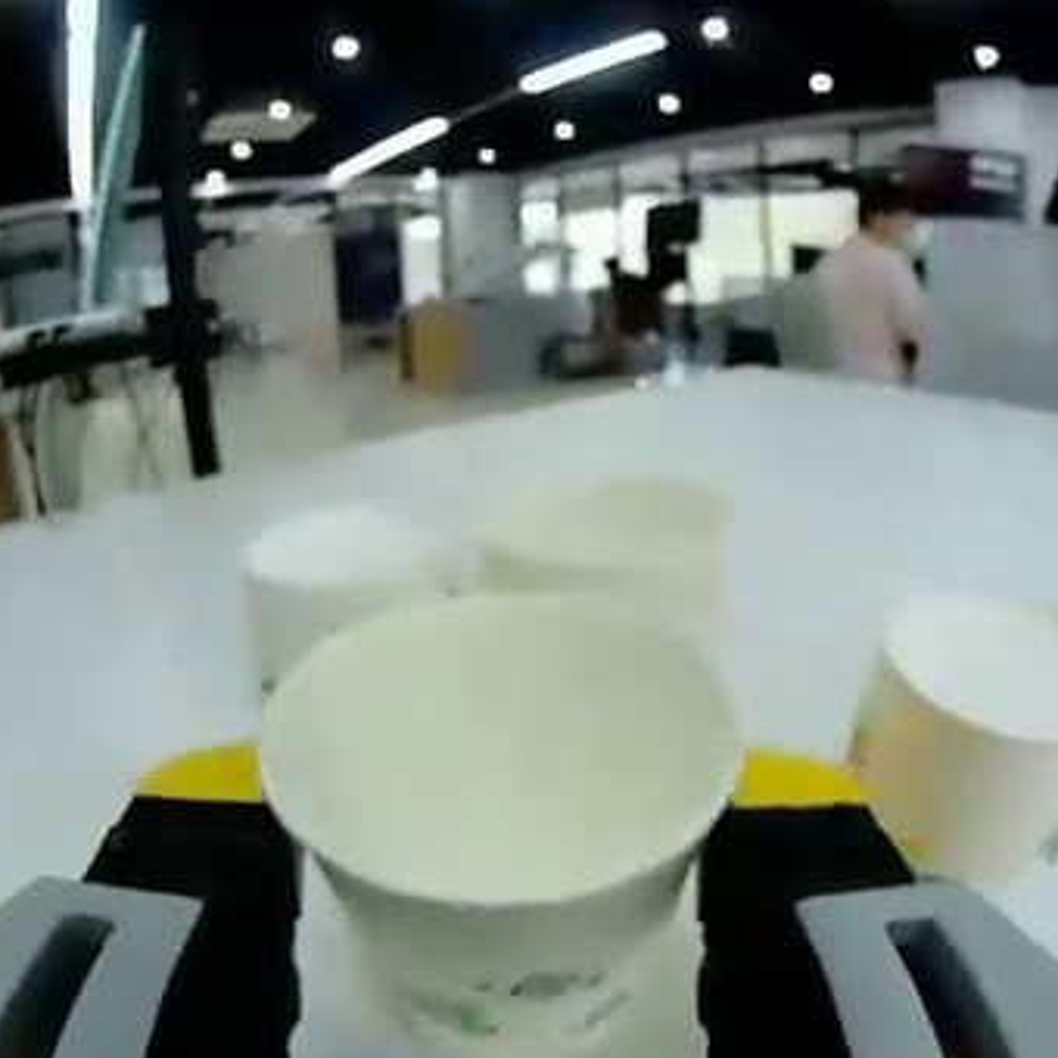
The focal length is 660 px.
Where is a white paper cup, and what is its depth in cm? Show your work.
Pixel: (636, 539)
Edges: (501, 516), (723, 564)
Span in the image = √((723 − 501)² + (564 − 516)²) = 227 px
True span ≈ 6.1 cm
Depth = focal length × true span / span in the image = 660 × 6.1 / 227 = 17.7 cm
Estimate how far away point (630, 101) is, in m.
5.12
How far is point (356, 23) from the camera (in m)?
3.50
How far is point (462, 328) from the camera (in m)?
5.40
